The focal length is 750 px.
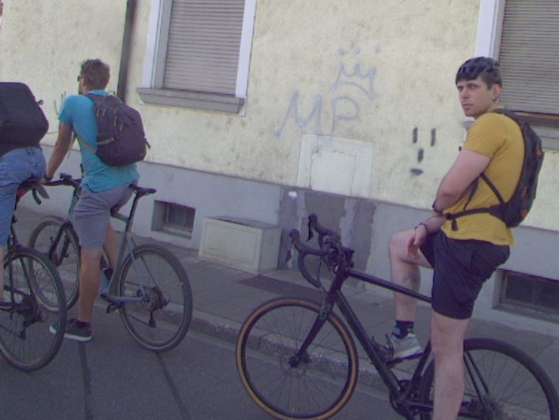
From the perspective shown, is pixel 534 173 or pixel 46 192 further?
pixel 46 192

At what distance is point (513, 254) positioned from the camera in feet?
11.4

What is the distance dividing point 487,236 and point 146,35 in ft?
20.7

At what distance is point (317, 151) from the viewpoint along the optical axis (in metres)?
7.63

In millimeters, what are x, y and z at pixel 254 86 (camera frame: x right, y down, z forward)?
(-273, -1290, 8019)

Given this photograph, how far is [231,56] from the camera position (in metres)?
8.36

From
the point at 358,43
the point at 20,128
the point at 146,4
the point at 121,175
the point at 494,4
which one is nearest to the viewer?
the point at 20,128

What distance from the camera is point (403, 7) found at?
7.06 meters

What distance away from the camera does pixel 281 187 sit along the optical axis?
306 inches

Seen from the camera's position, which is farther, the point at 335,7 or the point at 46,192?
the point at 335,7

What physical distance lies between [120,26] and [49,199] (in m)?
5.02

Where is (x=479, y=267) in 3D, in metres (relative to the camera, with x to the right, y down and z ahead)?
(0.92, 0.25, 3.46)

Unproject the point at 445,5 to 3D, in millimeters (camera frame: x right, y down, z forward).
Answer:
(1562, -1835, 6828)

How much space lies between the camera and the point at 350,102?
24.3ft

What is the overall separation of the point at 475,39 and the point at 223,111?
9.34 ft

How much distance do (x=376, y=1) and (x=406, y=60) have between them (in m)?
0.65

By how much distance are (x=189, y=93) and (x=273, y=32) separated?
1.33 m

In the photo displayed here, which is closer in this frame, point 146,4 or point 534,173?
point 534,173

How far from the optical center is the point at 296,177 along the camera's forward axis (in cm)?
777

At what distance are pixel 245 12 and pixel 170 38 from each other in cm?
120

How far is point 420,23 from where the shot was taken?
6984 millimetres

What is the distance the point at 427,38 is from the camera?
696cm

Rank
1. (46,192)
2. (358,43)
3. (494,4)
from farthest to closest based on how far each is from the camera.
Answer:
(358,43)
(494,4)
(46,192)
